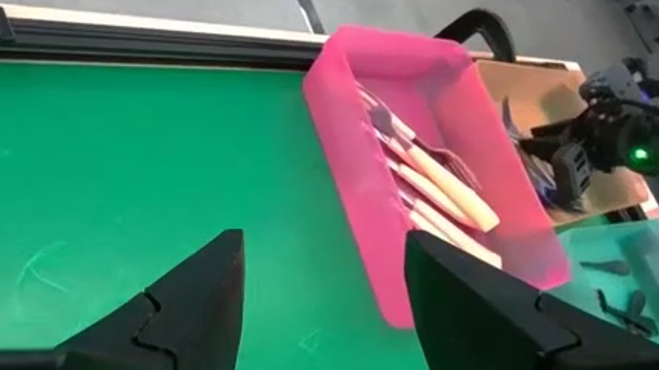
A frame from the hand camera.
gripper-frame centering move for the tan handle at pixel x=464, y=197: Right 16.9 cm and down 13.9 cm
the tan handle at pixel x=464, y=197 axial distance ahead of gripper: 35.0 cm
